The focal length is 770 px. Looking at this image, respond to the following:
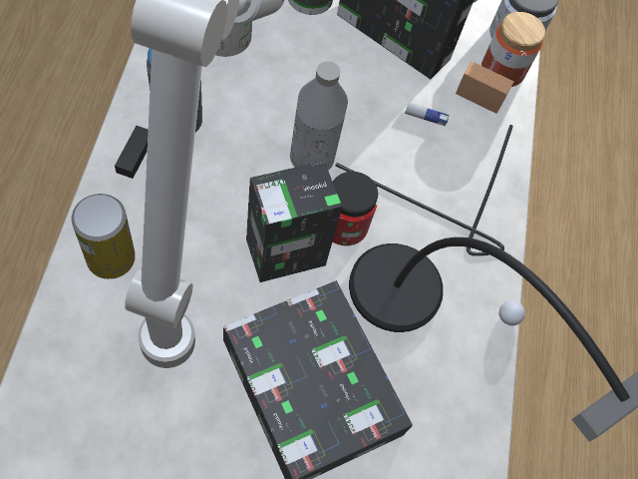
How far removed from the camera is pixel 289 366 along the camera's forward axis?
3.103 feet

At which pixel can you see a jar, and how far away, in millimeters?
(355,207), 1010 millimeters

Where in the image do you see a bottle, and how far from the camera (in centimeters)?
[319,118], 101.6 centimeters

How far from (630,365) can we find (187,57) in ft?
5.928

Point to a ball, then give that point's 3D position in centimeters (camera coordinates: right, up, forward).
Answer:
(511, 312), at (25.6, -9.7, 104.1)

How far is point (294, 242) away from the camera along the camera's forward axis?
3.198 ft

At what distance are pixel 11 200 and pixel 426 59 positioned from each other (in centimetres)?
134.8

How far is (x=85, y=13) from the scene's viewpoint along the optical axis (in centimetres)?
241.4

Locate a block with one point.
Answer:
[133,153]

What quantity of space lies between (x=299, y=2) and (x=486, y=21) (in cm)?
32.0

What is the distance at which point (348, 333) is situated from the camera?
3.195 ft

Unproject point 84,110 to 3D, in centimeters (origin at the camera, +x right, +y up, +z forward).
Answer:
(-69.0, 37.9, 225.1)

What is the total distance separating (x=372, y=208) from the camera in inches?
40.11

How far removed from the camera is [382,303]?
3.414ft

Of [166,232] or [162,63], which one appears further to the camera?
[166,232]

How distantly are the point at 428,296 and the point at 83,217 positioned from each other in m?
0.463

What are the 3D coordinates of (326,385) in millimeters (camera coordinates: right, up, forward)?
(9, -177, 940)

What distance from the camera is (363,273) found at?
3.469ft

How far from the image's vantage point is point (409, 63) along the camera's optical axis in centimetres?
125.1

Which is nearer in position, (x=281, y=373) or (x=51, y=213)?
(x=281, y=373)
